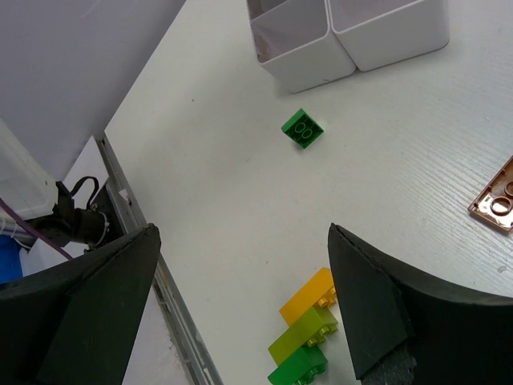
the green lego at (300, 128) aperture needed (centimeters):
3.0
camera-to-brown lego at (492, 206) distance (centimeters):
24.5
the green brick at (317, 322) range from camera (centimeters):
28.1
